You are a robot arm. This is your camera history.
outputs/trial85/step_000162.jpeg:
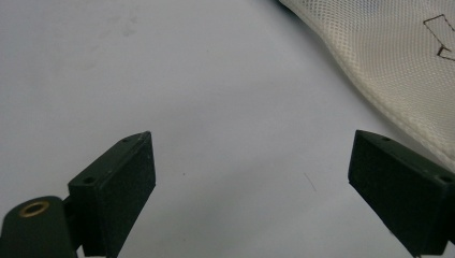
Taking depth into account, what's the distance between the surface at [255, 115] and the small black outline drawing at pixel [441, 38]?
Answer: 21.4 centimetres
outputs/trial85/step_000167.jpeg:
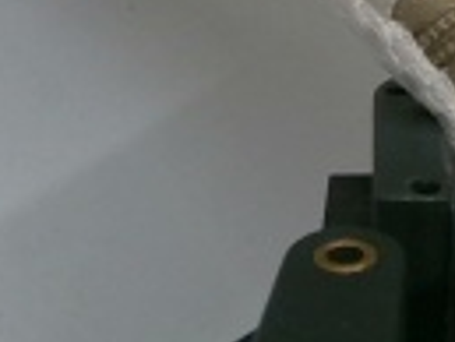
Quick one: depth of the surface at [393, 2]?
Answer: 9.1 centimetres
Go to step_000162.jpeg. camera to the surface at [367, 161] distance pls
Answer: 8.7 centimetres
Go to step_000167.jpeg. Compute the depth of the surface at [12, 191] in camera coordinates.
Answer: 13.5 centimetres
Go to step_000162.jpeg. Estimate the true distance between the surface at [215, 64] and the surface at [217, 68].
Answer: 0.4 centimetres
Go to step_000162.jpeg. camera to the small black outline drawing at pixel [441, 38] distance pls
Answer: 23.1 centimetres
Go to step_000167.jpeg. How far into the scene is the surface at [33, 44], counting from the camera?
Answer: 14.9 centimetres
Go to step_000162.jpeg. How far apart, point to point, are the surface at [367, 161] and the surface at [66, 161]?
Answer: 17.0 centimetres
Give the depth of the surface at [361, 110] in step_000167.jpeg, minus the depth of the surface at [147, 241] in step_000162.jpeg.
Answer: 3.0 centimetres
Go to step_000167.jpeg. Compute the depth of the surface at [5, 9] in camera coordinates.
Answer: 15.1 centimetres
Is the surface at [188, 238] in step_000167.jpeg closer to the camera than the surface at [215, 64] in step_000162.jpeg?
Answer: yes
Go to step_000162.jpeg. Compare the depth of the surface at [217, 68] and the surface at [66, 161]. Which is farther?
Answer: the surface at [217, 68]
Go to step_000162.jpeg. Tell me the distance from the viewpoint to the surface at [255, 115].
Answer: 17.7 centimetres
